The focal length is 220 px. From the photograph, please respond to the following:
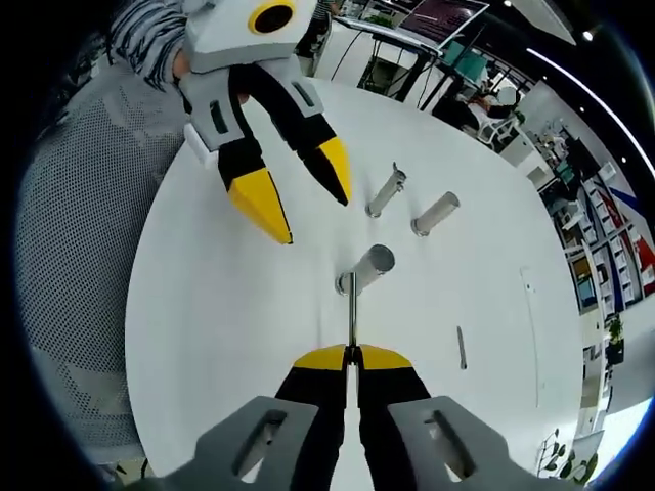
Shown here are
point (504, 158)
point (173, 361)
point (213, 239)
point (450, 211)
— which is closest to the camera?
point (173, 361)

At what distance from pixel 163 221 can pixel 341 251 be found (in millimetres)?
180

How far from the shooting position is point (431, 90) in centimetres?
139.0

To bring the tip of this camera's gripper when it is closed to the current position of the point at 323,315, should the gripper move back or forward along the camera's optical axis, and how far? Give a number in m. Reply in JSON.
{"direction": "forward", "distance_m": 0.047}

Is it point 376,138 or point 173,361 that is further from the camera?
point 376,138

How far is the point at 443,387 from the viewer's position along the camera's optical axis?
0.569 feet

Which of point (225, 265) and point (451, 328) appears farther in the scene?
point (451, 328)

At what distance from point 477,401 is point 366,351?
21.2 cm

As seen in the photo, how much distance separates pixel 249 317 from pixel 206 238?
0.262ft

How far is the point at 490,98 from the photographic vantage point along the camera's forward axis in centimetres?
145.7

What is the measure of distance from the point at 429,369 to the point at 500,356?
5.58 inches

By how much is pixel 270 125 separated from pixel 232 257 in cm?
19.7

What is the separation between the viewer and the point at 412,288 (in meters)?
0.211

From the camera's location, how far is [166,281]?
13.8 centimetres

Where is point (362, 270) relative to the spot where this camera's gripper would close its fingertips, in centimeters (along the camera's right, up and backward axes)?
(1.1, 4.8, -1.9)

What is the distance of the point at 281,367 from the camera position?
144 mm

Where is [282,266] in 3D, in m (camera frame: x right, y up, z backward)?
(-0.049, -0.013, -0.180)

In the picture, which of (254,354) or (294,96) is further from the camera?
(254,354)

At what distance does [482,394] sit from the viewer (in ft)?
0.593

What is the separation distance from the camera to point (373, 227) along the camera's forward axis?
22.8 cm

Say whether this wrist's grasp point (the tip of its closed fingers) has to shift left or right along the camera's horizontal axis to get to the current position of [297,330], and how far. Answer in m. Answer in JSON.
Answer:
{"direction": "left", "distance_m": 0.038}

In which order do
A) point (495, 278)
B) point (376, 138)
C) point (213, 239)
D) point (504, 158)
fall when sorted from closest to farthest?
point (213, 239) → point (495, 278) → point (376, 138) → point (504, 158)

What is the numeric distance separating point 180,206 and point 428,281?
0.887ft

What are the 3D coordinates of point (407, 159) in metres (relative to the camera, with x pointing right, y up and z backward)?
(0.107, 0.146, -0.313)

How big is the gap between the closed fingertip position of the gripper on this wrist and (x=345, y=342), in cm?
4.5

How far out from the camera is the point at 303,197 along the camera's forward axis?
8.50 inches

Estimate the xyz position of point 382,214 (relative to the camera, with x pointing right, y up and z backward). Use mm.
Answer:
(47, 41, -241)
